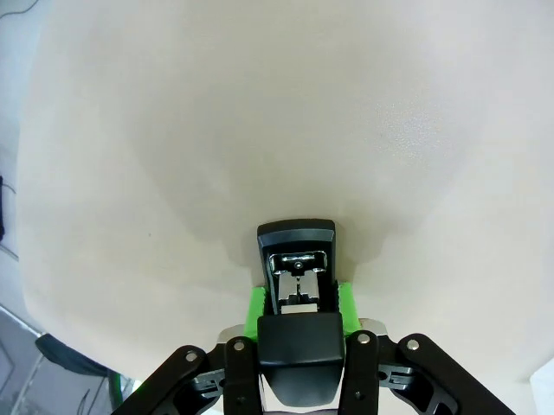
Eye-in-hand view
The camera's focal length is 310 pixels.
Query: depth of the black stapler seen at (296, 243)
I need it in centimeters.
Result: 12.7 cm.
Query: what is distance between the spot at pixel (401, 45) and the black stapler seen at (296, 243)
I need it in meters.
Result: 0.086 m.
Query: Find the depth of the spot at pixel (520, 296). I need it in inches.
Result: 6.1 in.
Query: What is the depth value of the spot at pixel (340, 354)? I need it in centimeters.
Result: 8.9 cm.
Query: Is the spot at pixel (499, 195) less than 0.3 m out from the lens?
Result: Yes.
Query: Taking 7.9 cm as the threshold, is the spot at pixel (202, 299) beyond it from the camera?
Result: Yes.
